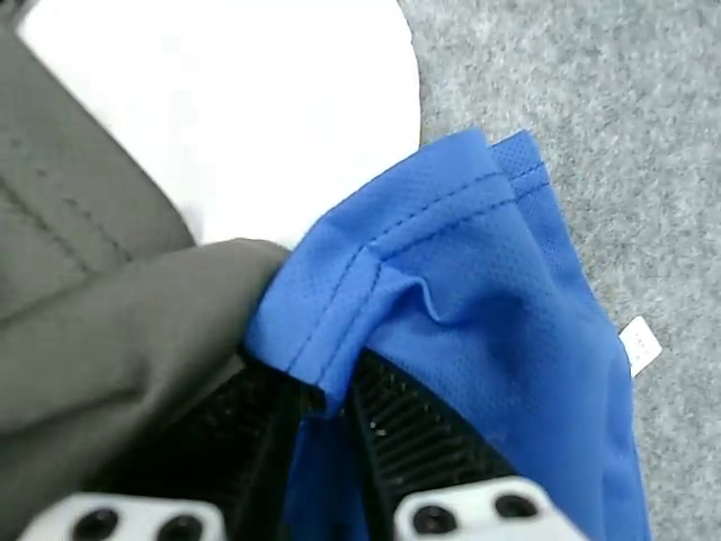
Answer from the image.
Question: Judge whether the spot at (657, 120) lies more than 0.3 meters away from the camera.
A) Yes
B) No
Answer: B)

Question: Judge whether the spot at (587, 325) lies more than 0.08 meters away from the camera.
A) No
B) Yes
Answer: B)

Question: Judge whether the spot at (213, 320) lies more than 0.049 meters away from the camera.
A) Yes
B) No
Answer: A)

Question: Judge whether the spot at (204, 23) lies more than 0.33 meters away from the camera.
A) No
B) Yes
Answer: A)

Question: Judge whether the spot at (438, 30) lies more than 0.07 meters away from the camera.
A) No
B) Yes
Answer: B)

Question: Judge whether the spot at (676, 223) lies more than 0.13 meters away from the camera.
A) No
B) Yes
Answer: B)

